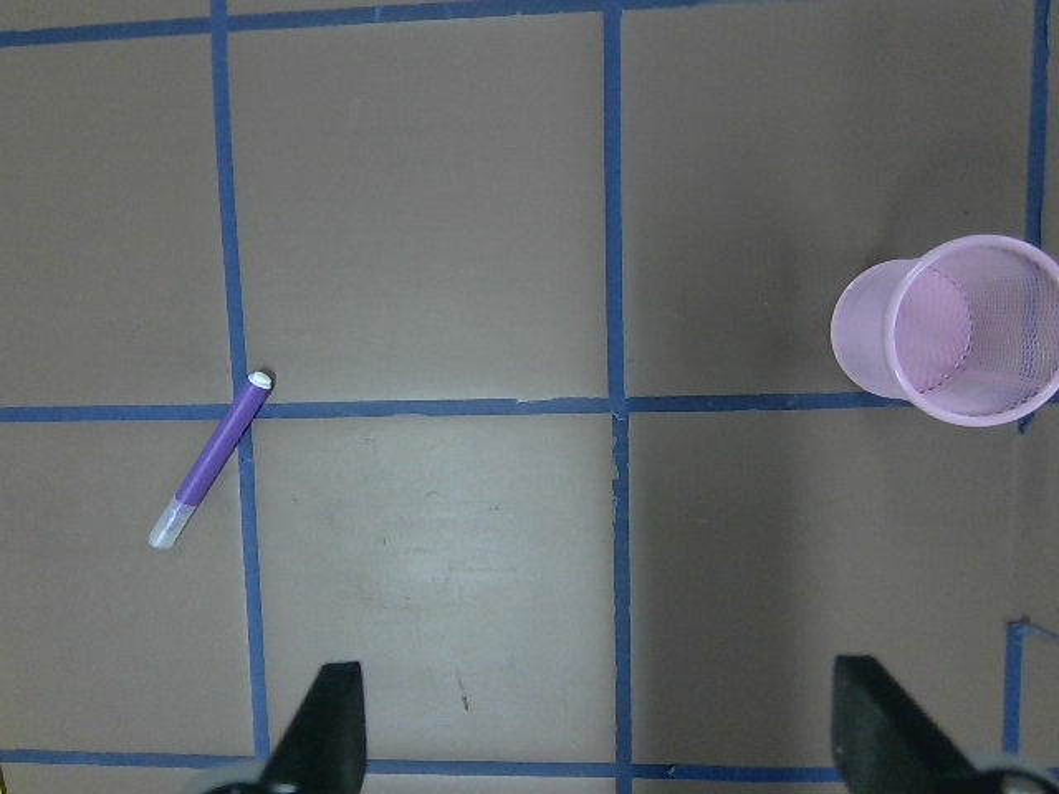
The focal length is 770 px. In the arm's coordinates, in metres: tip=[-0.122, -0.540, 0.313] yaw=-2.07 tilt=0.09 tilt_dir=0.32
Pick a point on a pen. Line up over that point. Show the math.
Pen: at (255, 389)
Where the gripper would land: (591, 463)
Error right in the picture ≈ -0.206 m
Error up in the picture ≈ 0.050 m
Picture right, in the arm's axes = (cos(yaw), sin(yaw)) = (cos(-2.07), sin(-2.07)) = (-0.479, -0.878)
Picture up, in the arm's axes = (-sin(yaw), cos(yaw)) = (0.878, -0.479)
Move = error right × picture right + error up × picture up = -0.206 × (-0.479, -0.878) + 0.050 × (0.878, -0.479) = (0.143, 0.157) m
Goal = tip + move = (-0.122, -0.540) + (0.143, 0.157) = (0.021, -0.383) m
Length of the move = √(0.143² + 0.157²) = 0.212 m
Lined up before the move (within 0.02 m)? 0.212 ≥ 0.02, so no
